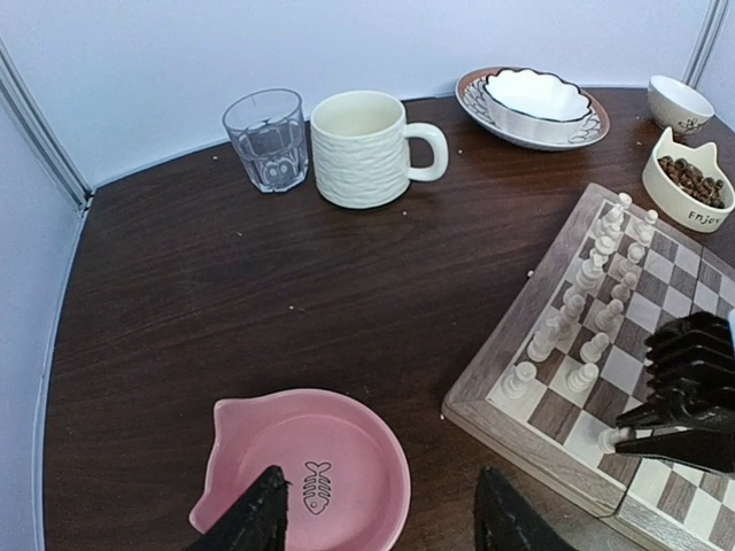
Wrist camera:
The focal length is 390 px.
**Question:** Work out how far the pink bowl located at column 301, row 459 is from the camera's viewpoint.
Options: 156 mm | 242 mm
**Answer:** 242 mm

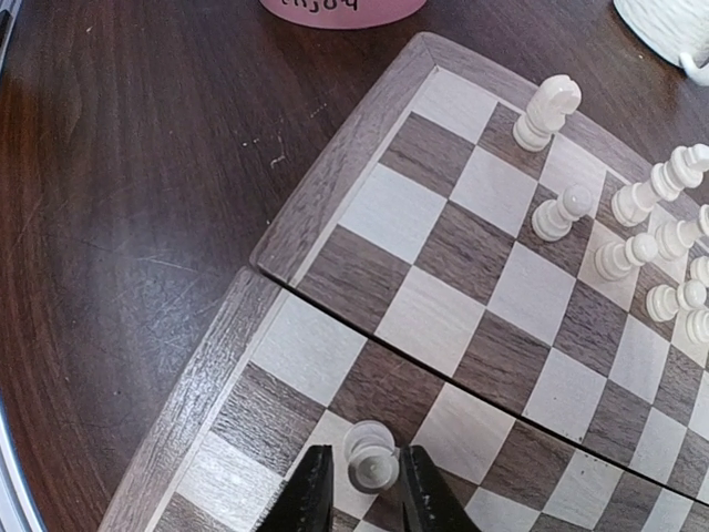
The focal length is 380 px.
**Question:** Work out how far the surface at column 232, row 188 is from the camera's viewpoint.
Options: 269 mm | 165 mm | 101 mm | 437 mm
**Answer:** 165 mm

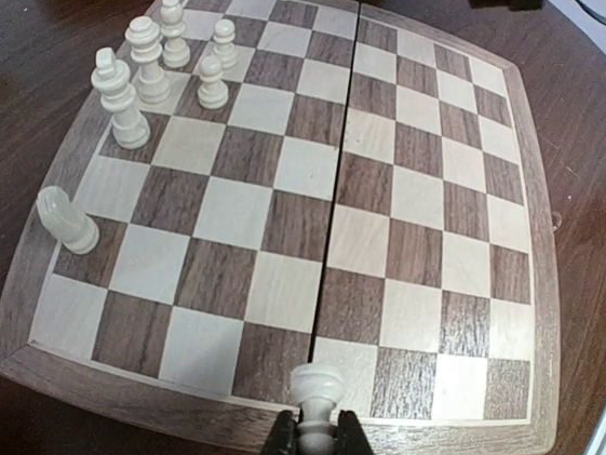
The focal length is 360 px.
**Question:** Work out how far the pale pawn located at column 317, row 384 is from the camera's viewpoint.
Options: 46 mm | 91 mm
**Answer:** 91 mm

